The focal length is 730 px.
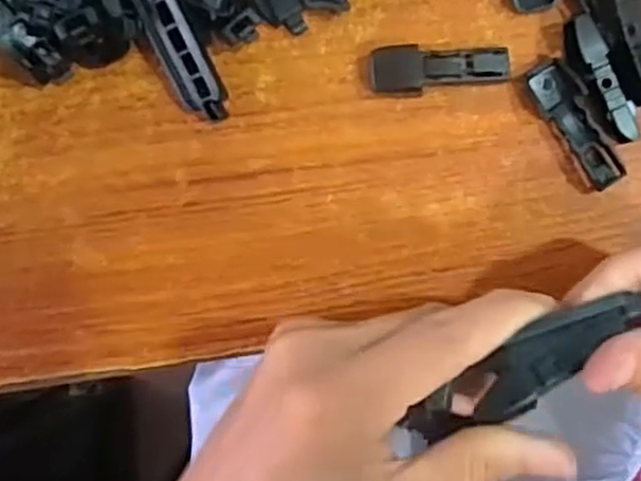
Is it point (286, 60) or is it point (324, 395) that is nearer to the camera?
point (324, 395)

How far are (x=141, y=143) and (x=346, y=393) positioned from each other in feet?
0.45

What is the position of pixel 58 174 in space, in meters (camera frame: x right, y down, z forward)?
(-0.091, -0.025, 0.286)

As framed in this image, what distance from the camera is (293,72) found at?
10.88 inches

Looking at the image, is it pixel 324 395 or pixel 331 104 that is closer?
pixel 324 395

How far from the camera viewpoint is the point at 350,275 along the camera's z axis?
27.3 centimetres

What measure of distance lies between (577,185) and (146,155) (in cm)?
15.8

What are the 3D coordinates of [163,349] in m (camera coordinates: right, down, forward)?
(-0.054, 0.038, 0.284)

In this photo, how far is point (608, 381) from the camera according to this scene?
0.637ft

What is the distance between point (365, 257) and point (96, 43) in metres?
0.12

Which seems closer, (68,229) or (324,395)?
(324,395)

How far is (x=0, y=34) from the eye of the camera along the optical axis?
0.871ft

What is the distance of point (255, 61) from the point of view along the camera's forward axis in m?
0.28

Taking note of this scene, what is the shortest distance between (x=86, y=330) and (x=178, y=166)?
0.215ft

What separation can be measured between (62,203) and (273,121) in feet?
0.26

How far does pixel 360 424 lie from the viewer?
193 mm

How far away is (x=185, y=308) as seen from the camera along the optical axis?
28.3 cm

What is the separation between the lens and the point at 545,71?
0.842 feet

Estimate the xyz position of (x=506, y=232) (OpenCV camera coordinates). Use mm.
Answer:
(69, -3, 267)

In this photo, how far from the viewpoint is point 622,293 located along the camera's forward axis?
0.21 metres

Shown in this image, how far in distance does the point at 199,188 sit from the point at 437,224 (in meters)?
0.09
